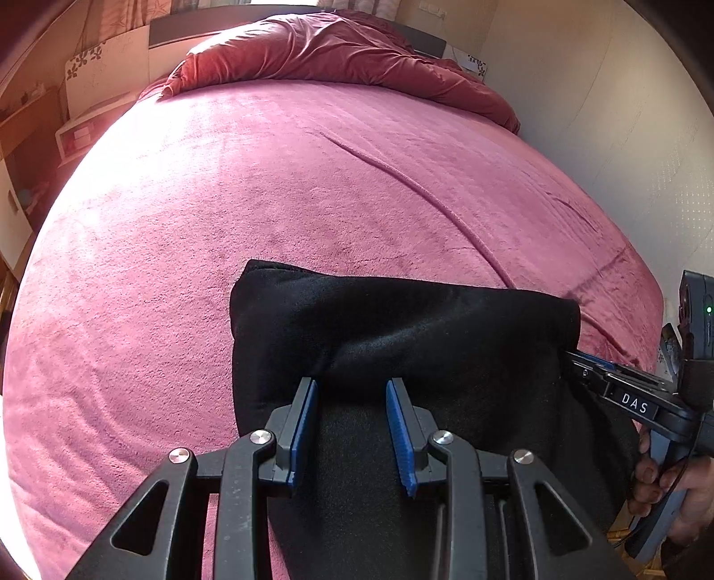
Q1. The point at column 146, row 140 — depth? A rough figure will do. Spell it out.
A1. three hundred seventeen millimetres

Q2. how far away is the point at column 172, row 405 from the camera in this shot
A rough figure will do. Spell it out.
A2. one hundred thirty-three millimetres

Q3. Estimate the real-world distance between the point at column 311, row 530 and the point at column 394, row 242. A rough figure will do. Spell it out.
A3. two hundred thirty-three millimetres

